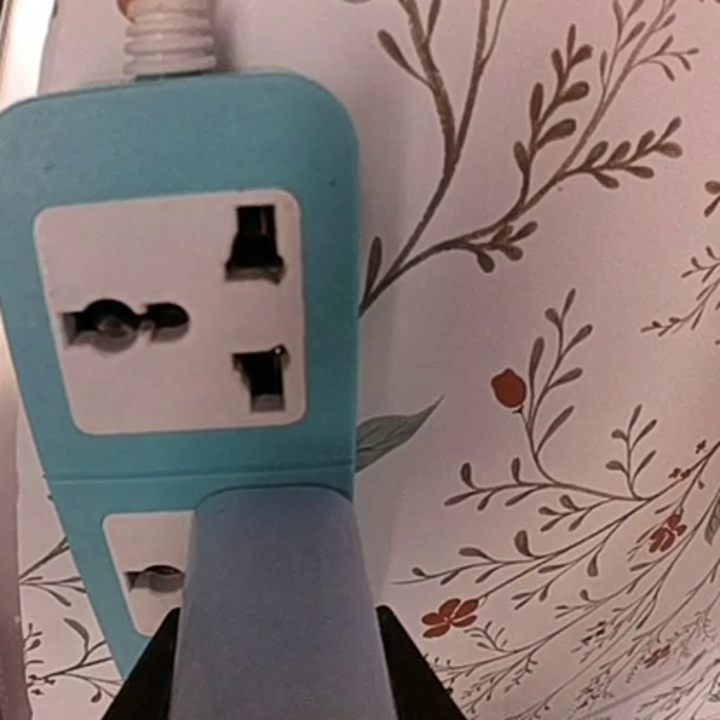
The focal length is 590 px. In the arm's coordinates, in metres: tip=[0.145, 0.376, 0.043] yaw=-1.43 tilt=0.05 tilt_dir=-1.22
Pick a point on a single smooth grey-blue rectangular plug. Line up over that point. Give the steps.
Single smooth grey-blue rectangular plug: at (273, 609)
Where the gripper would land: (269, 495)
Gap right in the picture ≈ -0.002 m
Gap up in the picture ≈ 0.024 m, after correcting for the viewing angle (in raw pixels, the point is below the landing spot)
Picture right, in the arm's axes = (cos(yaw), sin(yaw)) = (cos(-1.43), sin(-1.43)) = (0.140, -0.990)
Picture up, in the arm's axes = (-sin(yaw), cos(yaw)) = (0.990, 0.140)
Move = gap right × picture right + gap up × picture up = -0.002 × (0.140, -0.990) + 0.024 × (0.990, 0.140) = (0.023, 0.005) m
New position = tip + move = (0.145, 0.376) + (0.023, 0.005) = (0.168, 0.381) m
Length of the move = √(0.023² + 0.005²) = 0.024 m
Already lined up (within 0.02 m)? 0.024 ≥ 0.02, so no
